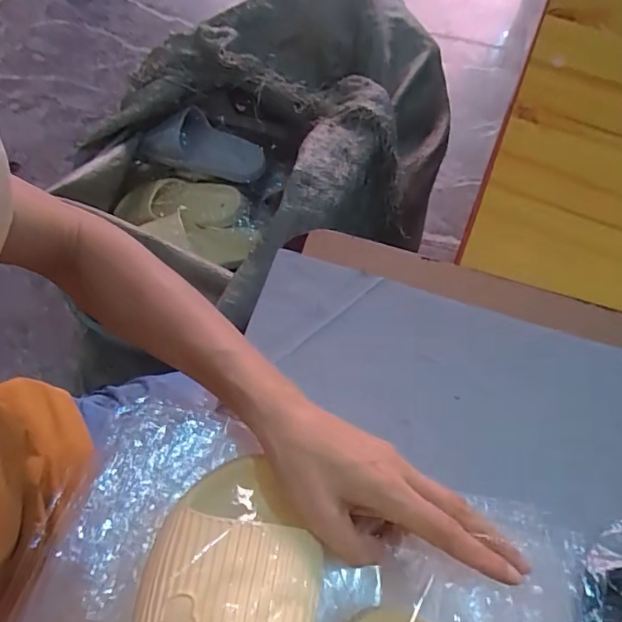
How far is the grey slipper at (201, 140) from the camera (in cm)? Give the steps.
Edge pixels: (148, 131), (263, 173)
True size across the line of sight ≈ 22.9 cm
Size in the image = √((263 − 148)² + (173 − 131)²) = 122 px
Focal length ≈ 510 px
Depth = focal length × true size / size in the image = 510 × 22.9 / 122 = 95.7 cm
